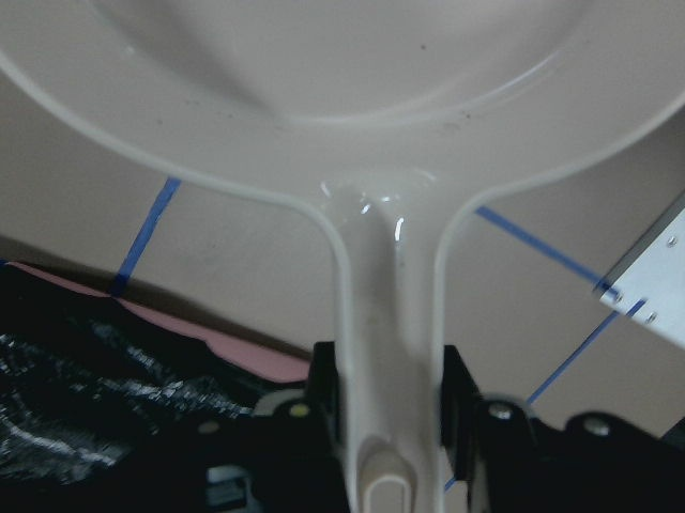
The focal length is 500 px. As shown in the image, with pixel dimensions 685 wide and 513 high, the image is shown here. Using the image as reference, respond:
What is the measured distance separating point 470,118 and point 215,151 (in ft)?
0.28

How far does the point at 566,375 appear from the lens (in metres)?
0.55

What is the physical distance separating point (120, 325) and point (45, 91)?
1.028 ft

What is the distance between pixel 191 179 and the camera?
131 mm

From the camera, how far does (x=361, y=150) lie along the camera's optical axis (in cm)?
16.4

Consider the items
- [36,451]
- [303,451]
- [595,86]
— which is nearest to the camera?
[303,451]

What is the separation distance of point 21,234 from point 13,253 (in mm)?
19

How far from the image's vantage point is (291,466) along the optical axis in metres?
0.09

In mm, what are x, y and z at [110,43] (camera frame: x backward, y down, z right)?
(-155, -66, -75)

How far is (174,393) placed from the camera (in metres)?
0.41

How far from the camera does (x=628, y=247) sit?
493 mm

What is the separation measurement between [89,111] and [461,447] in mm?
125

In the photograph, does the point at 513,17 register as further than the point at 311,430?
Yes

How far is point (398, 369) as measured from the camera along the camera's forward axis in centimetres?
14.1

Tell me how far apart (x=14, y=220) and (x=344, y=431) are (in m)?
0.37

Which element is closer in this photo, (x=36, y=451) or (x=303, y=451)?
(x=303, y=451)

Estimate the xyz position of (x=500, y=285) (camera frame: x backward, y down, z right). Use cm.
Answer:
(-48.6, 3.0, 14.5)

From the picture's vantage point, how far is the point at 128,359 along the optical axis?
396 mm

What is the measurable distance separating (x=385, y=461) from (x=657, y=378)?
556 millimetres

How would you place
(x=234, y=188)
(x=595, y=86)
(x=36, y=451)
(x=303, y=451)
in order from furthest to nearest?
(x=36, y=451), (x=595, y=86), (x=234, y=188), (x=303, y=451)

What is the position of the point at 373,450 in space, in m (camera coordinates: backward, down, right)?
(-0.140, 0.055, 0.006)

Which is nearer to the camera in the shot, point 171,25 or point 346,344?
point 346,344

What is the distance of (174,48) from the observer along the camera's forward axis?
0.17 m
